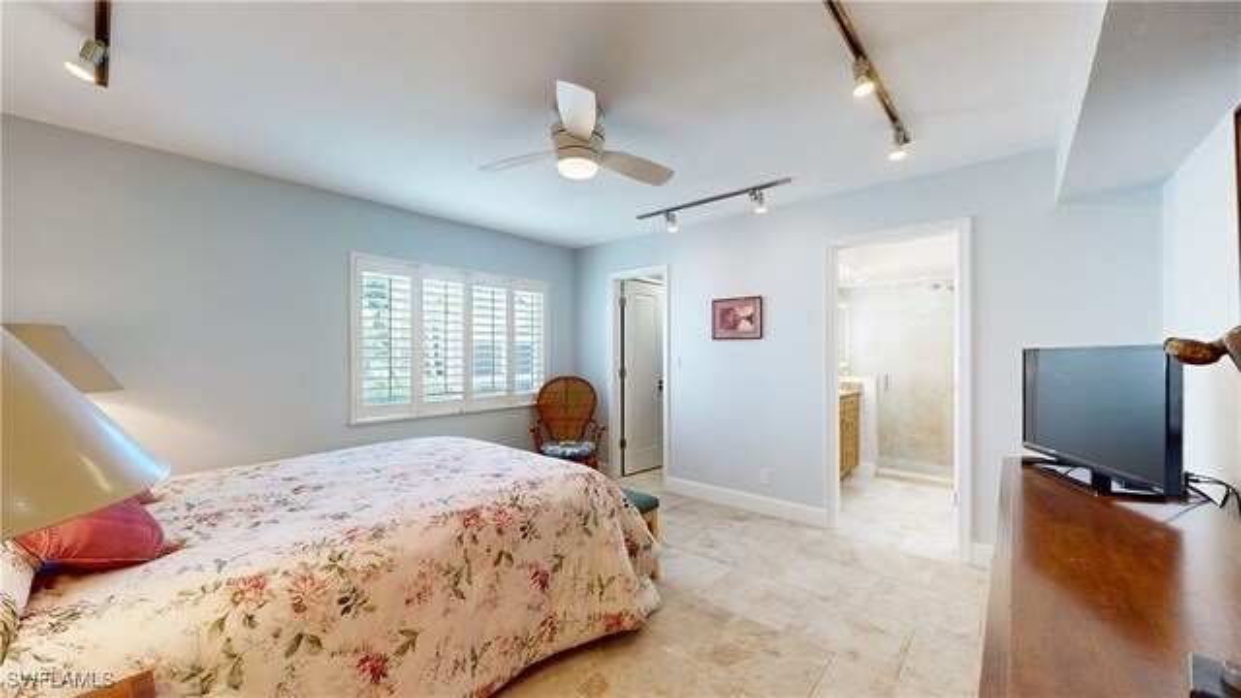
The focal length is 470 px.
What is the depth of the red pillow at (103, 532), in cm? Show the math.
Opposite edges: (36, 561), (157, 520)
Actual size ≈ 34.4 cm
Size in pixels = √((157 − 36)² + (561 − 520)²) = 128 px
Depth = focal length × actual size ÷ size in pixels = 470 × 34.4 ÷ 128 = 126.3 cm
